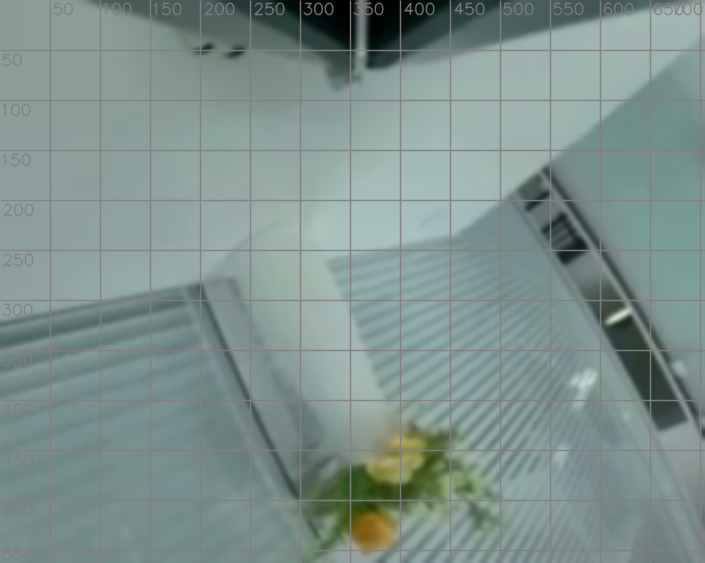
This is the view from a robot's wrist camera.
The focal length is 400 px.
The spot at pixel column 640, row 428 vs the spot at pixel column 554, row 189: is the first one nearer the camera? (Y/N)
Y
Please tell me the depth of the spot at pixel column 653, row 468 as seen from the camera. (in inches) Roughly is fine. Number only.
39
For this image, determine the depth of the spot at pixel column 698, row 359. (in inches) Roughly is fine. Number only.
66
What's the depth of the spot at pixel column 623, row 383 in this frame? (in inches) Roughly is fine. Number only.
44
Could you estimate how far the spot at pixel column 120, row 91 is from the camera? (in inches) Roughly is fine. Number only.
7
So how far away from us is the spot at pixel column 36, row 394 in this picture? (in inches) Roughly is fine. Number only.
12
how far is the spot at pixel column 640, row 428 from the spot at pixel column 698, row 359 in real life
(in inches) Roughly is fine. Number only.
43
